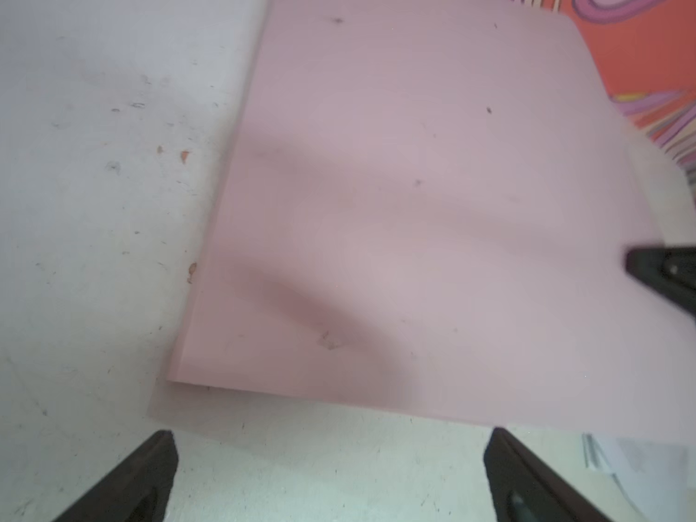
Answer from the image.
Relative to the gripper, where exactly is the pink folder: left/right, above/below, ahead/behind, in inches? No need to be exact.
right by 2 / up by 1 / forward by 4
